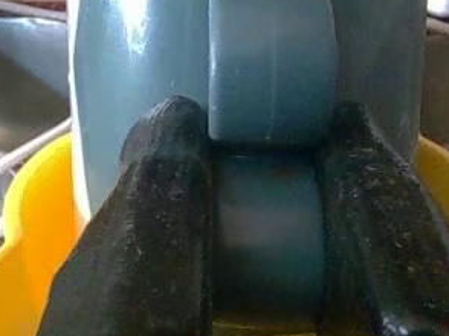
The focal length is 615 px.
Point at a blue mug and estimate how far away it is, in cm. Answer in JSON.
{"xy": [251, 57], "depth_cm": 8.0}
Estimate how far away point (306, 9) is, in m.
0.083
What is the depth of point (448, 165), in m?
0.151
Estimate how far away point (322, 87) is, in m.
0.080
